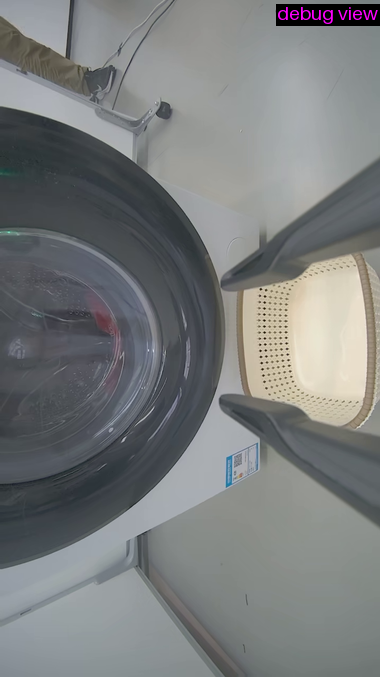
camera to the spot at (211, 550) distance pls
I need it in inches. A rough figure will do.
31
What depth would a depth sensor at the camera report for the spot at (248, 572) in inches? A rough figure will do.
26
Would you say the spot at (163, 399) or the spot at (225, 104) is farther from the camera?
spot at (225, 104)
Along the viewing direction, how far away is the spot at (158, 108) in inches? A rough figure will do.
36
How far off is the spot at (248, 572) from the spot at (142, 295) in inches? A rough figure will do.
30
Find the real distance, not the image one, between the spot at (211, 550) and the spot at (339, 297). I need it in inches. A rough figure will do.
33
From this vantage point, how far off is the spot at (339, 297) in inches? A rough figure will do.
19
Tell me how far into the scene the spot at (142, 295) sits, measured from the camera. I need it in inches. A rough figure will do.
15
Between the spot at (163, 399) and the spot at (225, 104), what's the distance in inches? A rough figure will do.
33
